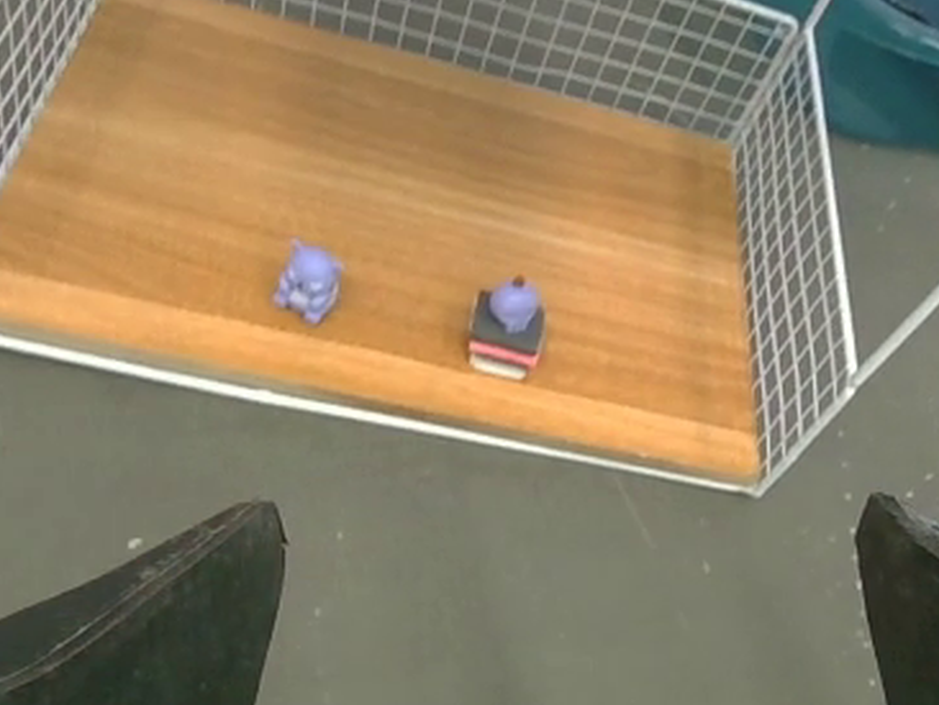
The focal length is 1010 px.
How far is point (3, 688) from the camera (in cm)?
8.1
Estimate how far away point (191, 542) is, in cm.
12.4
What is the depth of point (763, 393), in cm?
39.7
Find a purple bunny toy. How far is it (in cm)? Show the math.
Position in the image: (309, 285)
Edge pixels: (299, 311), (323, 249)
Size in the image = √((323 - 299)² + (311 - 249)²) = 66 px
Actual size ≈ 2.4 cm
Depth = focal length × actual size / size in the image = 1010 × 2.4 / 66 = 36.7 cm
